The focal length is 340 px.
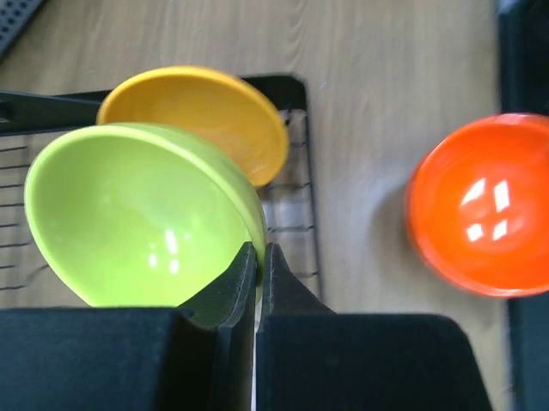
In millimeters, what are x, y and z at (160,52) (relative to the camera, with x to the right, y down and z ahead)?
(-115, -154, 339)

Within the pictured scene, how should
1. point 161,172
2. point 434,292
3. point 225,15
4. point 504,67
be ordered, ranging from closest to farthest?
point 161,172 → point 434,292 → point 504,67 → point 225,15

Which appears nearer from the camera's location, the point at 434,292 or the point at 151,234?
the point at 151,234

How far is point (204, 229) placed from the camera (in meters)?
0.178

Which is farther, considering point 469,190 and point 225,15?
point 225,15

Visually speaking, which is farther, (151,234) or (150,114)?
(150,114)

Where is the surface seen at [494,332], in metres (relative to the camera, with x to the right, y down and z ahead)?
(0.170, 0.098, 0.254)

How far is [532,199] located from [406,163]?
94 millimetres

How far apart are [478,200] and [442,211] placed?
1.09 inches

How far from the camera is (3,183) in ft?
1.053

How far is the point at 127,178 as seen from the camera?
16.3 centimetres

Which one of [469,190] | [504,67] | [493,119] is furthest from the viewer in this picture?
[504,67]

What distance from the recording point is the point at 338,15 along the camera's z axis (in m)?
0.330

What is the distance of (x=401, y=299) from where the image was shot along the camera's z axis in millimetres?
266

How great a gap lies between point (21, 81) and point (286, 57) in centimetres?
27.5

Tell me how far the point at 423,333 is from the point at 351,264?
9.88 inches

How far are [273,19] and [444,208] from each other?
9.61 inches

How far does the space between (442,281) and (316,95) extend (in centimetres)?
19.5

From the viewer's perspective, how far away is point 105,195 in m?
0.165

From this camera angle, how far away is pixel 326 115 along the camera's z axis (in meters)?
0.307

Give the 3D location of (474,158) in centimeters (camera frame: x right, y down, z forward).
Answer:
(14.1, -3.3, 23.5)

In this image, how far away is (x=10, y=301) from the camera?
0.295 m

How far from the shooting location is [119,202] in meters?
0.171
